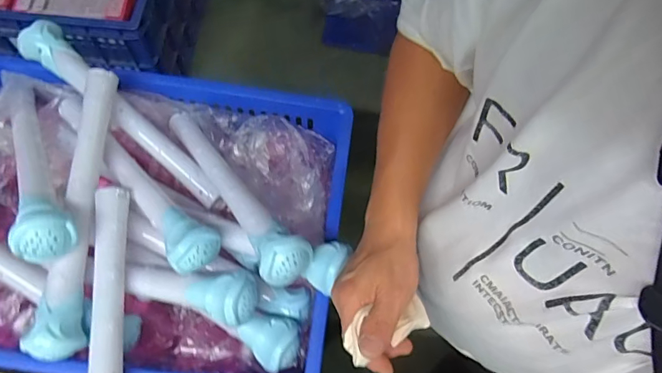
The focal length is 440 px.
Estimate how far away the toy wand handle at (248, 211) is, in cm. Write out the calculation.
Edge pixels: (169, 122), (307, 269)
True size ≈ 23.6 cm
Size in pixels = √((307 - 169)² + (269 - 122)²) = 202 px
Distance from the camera = focal length × true size / size in pixels = 440 × 23.6 / 202 = 51.4 cm
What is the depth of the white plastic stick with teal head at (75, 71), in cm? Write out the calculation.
Edge pixels: (26, 26), (210, 208)
True size ≈ 31.8 cm
Size in pixels = √((210 - 26)² + (208 - 26)²) = 259 px
Distance from the camera = focal length × true size / size in pixels = 440 × 31.8 / 259 = 54.0 cm
